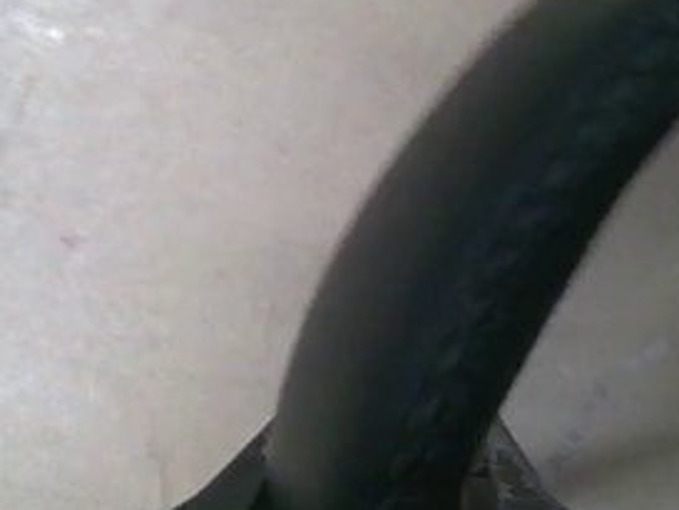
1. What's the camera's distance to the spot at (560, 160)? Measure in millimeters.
88 mm
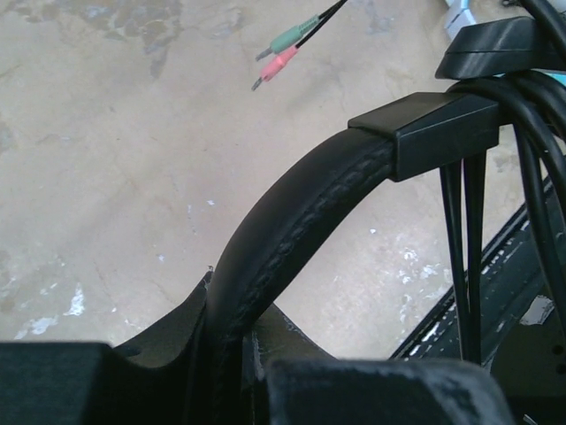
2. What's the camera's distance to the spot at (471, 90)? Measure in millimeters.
87 mm
